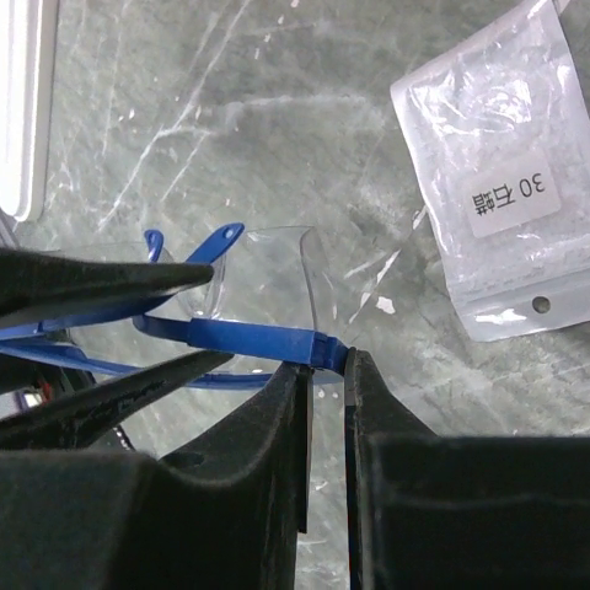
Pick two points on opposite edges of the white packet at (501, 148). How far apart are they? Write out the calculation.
True size ~ 9.6 cm
Edge pixels: (468, 39), (557, 327)
Apparent size = sqrt((557 - 468)**2 + (327 - 39)**2) = 301 px
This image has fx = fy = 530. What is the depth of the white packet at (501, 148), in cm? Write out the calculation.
Depth = focal length * true size / apparent size = 530 * 9.6 / 301 = 16.9 cm
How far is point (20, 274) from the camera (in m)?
0.115
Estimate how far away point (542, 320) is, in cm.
17.0
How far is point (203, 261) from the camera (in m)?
0.175
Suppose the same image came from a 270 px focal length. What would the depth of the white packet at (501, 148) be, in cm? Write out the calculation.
Depth = focal length * true size / apparent size = 270 * 9.6 / 301 = 8.6 cm
